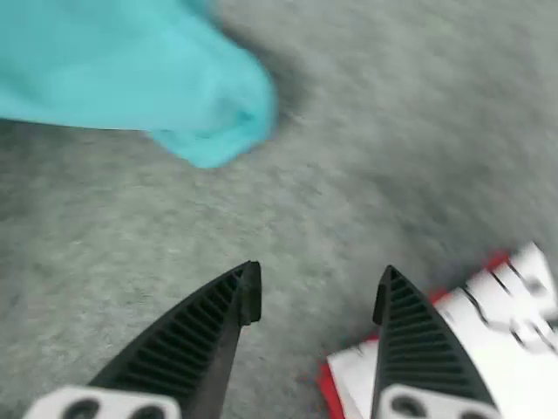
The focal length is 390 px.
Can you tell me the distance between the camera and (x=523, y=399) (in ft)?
0.904

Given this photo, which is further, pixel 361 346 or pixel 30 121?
pixel 361 346

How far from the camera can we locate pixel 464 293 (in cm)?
27.0

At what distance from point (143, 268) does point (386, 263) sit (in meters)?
0.165

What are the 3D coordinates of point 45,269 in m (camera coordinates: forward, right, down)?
(0.250, -0.153, 0.037)

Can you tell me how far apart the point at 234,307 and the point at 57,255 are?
18.7 cm

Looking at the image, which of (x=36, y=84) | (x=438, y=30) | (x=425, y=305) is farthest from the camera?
(x=438, y=30)

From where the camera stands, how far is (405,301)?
11.1 cm

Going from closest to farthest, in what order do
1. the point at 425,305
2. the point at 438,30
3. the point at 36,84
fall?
the point at 425,305
the point at 36,84
the point at 438,30

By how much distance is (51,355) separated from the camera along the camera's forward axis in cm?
26.0

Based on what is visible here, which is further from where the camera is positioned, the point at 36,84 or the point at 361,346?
the point at 361,346

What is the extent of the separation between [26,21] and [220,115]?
0.120m

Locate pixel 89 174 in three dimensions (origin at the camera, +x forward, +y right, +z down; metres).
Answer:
(0.244, -0.122, -0.022)

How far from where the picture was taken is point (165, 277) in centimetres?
26.1

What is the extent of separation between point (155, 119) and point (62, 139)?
61mm

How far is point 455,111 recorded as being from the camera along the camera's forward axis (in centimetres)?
26.7

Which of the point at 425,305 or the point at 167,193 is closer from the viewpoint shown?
the point at 425,305

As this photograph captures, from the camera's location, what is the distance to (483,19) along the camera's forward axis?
0.856ft

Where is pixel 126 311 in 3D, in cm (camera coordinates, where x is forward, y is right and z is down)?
(26.1, -10.6, 6.7)

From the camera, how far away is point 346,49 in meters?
0.252

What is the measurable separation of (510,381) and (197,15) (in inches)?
12.51

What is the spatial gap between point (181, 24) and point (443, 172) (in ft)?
0.632

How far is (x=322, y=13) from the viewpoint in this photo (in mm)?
247
